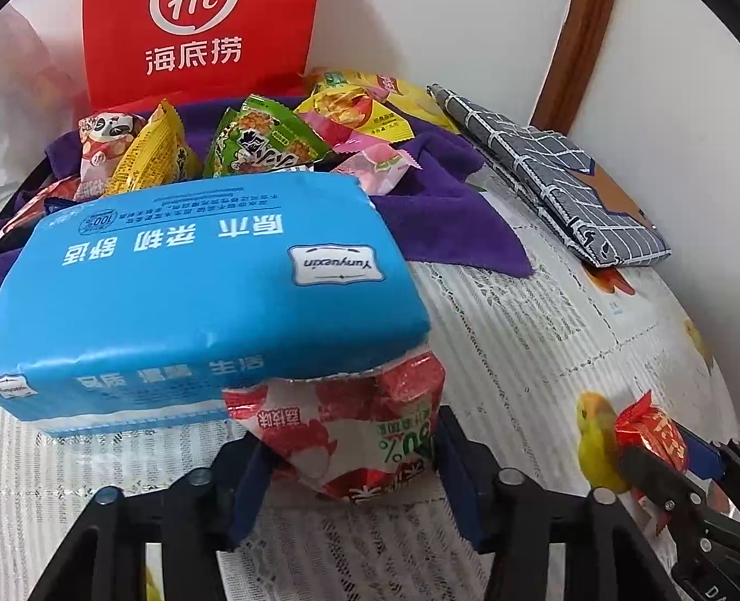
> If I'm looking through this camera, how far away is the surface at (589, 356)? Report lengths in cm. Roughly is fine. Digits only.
18
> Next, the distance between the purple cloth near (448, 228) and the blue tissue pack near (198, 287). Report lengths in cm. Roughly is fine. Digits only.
15
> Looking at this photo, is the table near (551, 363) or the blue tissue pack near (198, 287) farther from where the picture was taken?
table
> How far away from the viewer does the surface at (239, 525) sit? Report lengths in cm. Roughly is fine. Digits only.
6
